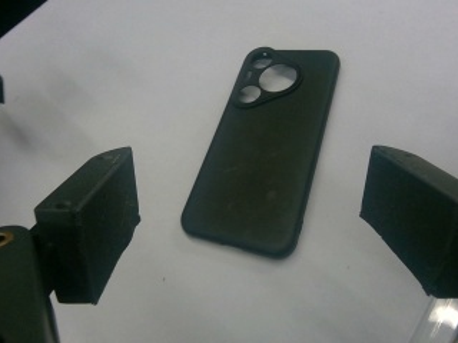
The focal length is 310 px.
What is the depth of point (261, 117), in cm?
22.5
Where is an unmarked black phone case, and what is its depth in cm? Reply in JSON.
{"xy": [246, 203], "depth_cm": 19.7}
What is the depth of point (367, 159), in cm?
19.8
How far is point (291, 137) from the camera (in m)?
0.21
